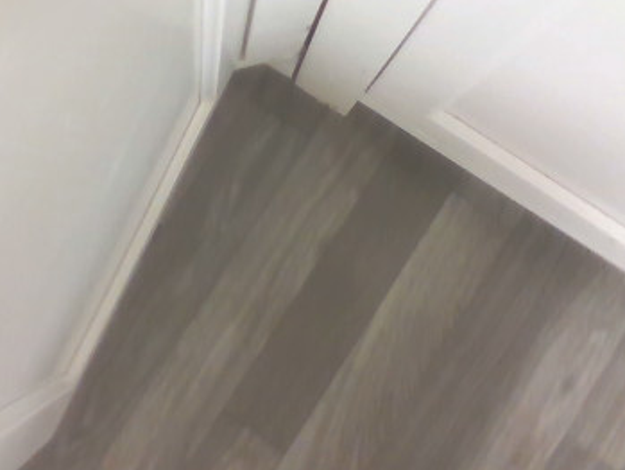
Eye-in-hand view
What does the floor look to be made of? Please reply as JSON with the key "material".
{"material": "wood or wood-look planks"}

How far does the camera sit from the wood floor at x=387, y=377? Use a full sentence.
The wood floor at x=387, y=377 lies at roughly 936mm from the camera.

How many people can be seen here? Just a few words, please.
None at all.

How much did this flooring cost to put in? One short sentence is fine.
I can't tell the cost of the flooring from a photo.

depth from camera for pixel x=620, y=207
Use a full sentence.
From the viewpoint of this photo, pixel x=620, y=207 is 789mm away.

